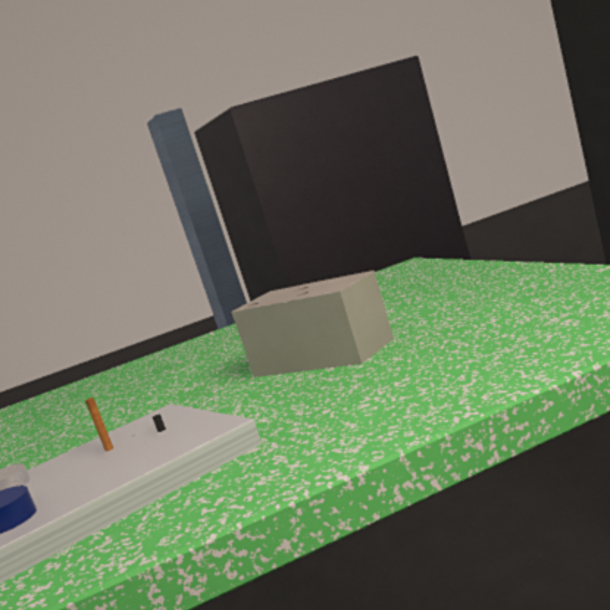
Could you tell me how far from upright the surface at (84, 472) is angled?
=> About 90 degrees
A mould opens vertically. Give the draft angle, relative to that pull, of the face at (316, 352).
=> About 0 degrees
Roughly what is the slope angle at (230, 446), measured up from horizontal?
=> About 90 degrees
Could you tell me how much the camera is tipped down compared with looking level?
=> About 10 degrees
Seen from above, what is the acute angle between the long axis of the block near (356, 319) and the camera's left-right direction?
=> About 33 degrees
